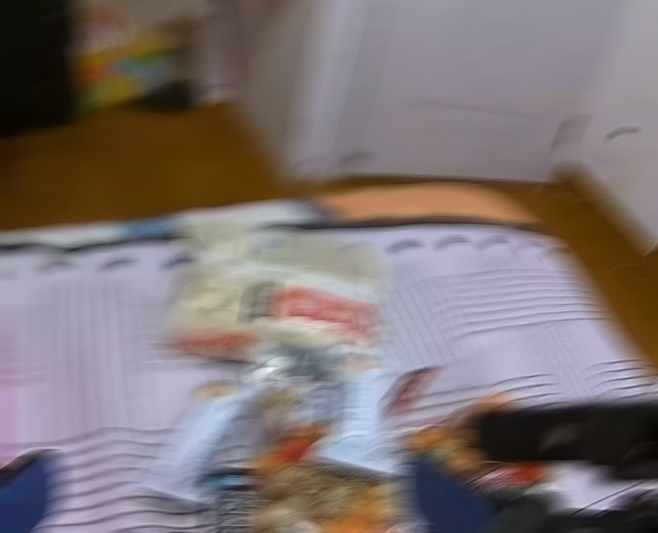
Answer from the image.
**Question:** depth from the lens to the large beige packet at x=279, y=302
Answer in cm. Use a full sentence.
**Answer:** From the viewpoint of this photo, the large beige packet at x=279, y=302 is 38.2 cm away.

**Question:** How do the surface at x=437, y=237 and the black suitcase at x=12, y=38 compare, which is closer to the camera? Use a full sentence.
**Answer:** Comparing the surface at x=437, y=237 with the black suitcase at x=12, y=38, the nearer to the camera is the surface at x=437, y=237.

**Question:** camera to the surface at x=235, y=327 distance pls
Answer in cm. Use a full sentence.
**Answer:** The distance from the camera to the surface at x=235, y=327 is 36.7 cm.

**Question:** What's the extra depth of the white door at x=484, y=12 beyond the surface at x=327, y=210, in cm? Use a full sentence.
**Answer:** Relative to the camera, the white door at x=484, y=12 is deeper than the surface at x=327, y=210 by 68.4 cm.

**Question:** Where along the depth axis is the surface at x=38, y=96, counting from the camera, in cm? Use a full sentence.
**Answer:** Relative to the camera, the surface at x=38, y=96 sits at a depth of 128.1 cm.

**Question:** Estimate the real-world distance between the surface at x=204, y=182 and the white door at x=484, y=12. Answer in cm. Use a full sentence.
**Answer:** The actual distance between the surface at x=204, y=182 and the white door at x=484, y=12 is close to 81.0 cm.

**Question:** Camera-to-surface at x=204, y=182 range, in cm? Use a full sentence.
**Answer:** Looking through the camera, the surface at x=204, y=182 is about 130.5 cm away.

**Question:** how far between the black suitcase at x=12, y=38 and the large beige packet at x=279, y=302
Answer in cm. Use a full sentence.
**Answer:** The large beige packet at x=279, y=302 lies at a distance from the black suitcase at x=12, y=38 of about 119.4 cm.

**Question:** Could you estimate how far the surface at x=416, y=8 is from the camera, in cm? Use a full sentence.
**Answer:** In camera coordinates, the surface at x=416, y=8 has a depth of 119.5 cm.

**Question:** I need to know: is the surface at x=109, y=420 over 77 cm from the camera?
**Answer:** nope

